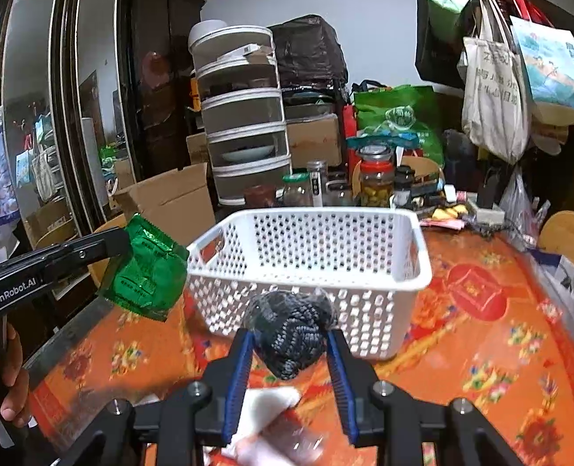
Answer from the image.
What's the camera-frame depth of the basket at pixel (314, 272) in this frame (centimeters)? 47.1 cm.
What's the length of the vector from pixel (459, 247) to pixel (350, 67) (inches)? 46.8 in.
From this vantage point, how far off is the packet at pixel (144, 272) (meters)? 0.181 m.
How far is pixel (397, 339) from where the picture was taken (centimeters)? 26.1 cm.
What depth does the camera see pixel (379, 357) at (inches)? 10.9 in.
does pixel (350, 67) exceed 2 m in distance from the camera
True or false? False.
